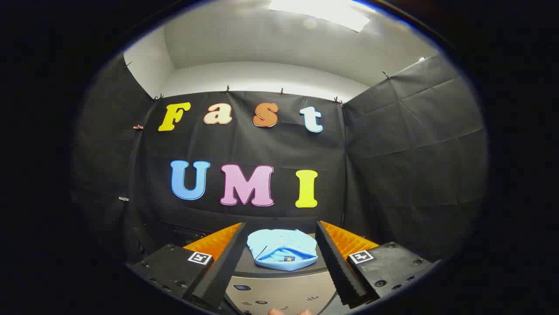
Is the surface at column 179, row 123 nearer than 580 millimeters to the camera or not? True or false?
false
Can you tell me which is farther away, the surface at column 250, row 215 or the surface at column 210, row 108?
the surface at column 210, row 108
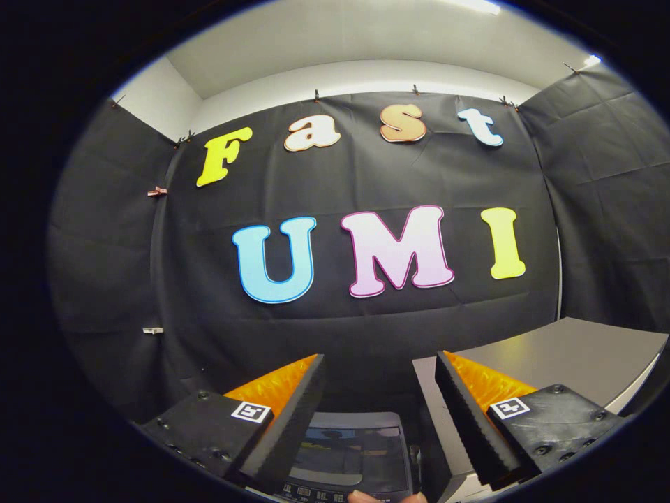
Is the surface at column 270, row 189 nearer than 1600 millimeters to the camera or not? True or false?
true
Can you tell me which is farther away, the surface at column 384, row 337 or the surface at column 188, row 242?
the surface at column 188, row 242
